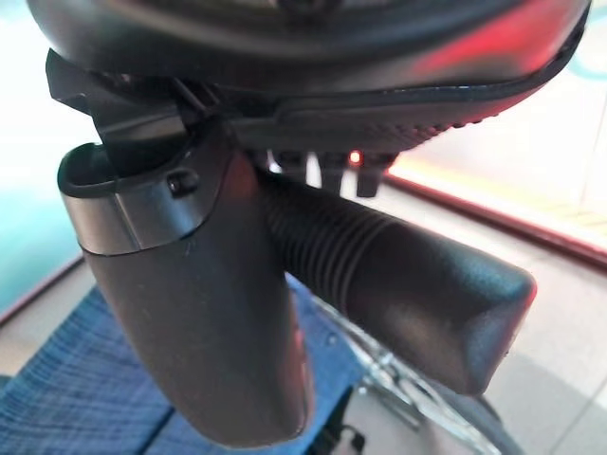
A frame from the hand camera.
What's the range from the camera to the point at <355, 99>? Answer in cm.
5.5 centimeters, roughly.
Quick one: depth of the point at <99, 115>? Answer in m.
It's 0.052 meters away.
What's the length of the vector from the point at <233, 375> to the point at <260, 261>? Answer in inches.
Roughly 1.3 inches in a straight line.
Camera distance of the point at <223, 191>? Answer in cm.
Its depth is about 6.2 centimeters.
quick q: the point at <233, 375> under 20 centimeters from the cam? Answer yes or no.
Yes.
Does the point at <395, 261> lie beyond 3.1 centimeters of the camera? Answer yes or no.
Yes.
